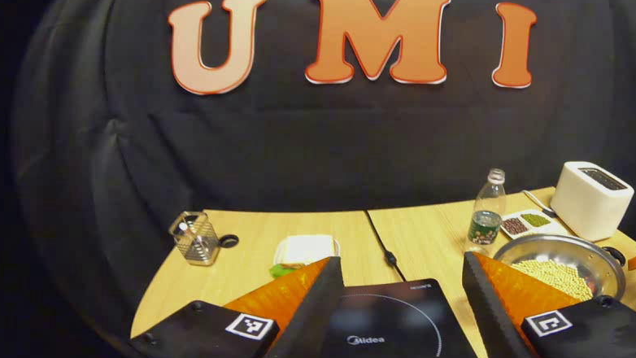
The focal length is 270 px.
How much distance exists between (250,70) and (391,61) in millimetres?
343

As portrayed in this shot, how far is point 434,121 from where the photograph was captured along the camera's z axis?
1.933 feet

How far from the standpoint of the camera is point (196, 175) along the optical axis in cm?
77.4

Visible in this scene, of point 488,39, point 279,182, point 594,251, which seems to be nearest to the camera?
point 594,251

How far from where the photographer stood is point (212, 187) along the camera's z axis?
0.790 m

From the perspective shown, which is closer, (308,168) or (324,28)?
(324,28)

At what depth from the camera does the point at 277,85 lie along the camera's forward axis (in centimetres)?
58.8

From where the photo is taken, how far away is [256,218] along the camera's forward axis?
0.724 m

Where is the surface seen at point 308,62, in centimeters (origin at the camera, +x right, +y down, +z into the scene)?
(-3.5, -29.7, 54.3)

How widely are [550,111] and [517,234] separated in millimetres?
454

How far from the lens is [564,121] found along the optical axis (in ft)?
1.740

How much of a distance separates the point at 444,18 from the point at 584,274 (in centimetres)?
69.6

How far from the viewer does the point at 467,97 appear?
54.1 centimetres

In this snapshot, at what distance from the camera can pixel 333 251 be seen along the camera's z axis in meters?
0.520

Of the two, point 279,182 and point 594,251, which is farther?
point 279,182

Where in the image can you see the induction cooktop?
[383, 343]

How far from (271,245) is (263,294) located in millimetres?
515

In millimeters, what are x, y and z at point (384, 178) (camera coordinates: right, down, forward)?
(181, 0, 698)
